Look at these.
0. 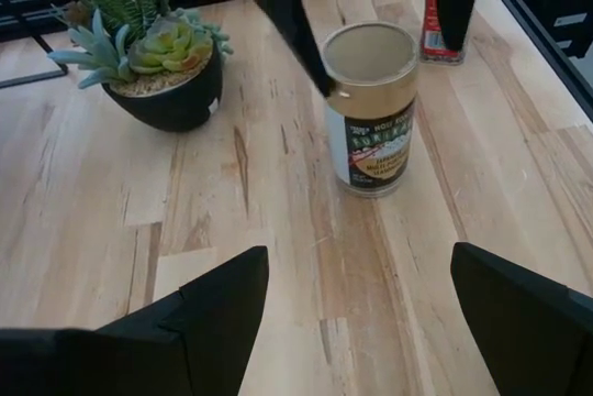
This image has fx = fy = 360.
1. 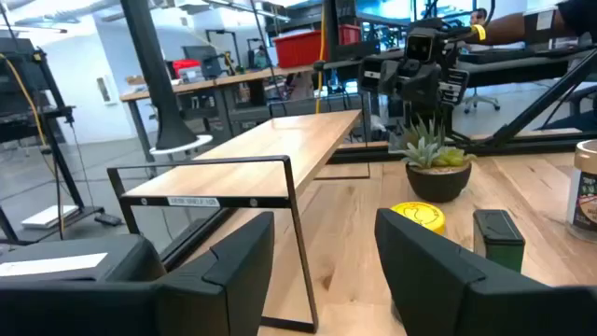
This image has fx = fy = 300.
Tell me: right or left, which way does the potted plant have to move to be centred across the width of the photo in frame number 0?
Right.
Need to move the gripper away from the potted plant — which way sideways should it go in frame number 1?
Left.
